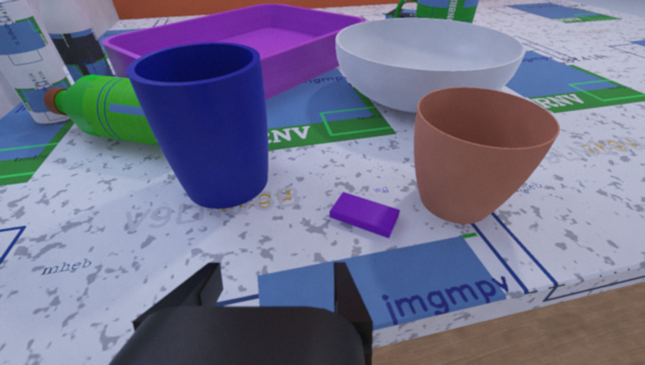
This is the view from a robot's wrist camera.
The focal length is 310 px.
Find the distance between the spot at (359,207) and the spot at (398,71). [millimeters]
151
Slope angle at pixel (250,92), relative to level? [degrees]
89
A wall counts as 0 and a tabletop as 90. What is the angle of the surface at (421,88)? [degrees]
11
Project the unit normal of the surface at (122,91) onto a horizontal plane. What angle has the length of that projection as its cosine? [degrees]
63
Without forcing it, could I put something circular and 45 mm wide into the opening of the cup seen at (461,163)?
yes
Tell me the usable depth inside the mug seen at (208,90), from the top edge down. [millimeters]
105
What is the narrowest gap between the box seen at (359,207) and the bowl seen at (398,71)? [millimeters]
133
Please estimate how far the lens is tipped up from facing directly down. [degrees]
50
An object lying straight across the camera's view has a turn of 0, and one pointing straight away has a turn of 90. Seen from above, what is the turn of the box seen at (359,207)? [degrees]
27
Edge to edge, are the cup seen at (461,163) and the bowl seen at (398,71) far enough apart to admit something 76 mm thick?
no
